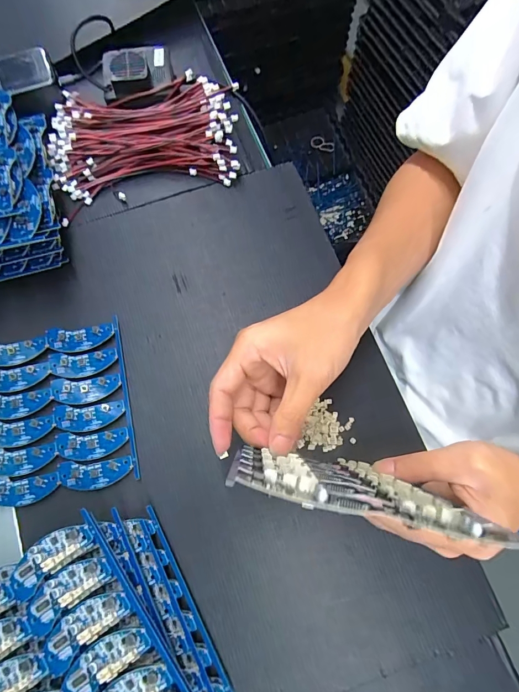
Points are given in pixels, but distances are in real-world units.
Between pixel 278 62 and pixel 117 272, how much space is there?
3.639ft

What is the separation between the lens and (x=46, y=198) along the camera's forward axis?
1.168ft

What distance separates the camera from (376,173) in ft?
4.035

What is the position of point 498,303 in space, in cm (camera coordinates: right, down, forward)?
(20.7, -3.2, 33.6)

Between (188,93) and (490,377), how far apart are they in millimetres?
443

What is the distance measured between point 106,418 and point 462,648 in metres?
0.350

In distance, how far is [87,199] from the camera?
414mm

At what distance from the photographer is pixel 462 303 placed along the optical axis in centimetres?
36.1

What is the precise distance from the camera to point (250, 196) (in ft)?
1.401

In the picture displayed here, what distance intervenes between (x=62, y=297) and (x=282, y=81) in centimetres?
116.2

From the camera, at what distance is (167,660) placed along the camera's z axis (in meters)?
0.212

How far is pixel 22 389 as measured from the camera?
0.329m

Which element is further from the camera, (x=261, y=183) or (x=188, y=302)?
(x=261, y=183)

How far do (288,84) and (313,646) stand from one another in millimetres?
1424

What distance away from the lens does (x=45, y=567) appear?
8.88 inches

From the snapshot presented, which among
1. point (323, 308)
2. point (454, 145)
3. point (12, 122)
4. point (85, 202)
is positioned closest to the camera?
point (323, 308)

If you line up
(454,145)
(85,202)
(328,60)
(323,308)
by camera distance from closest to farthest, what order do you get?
(323,308), (454,145), (85,202), (328,60)

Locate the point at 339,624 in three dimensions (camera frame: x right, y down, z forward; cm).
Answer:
(6.3, 22.6, 27.1)

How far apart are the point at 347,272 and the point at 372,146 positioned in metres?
1.155

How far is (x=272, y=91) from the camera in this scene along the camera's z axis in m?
1.243

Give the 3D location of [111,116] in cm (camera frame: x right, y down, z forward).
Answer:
(-16.4, -24.3, 42.1)

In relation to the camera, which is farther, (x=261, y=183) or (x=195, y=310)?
(x=261, y=183)
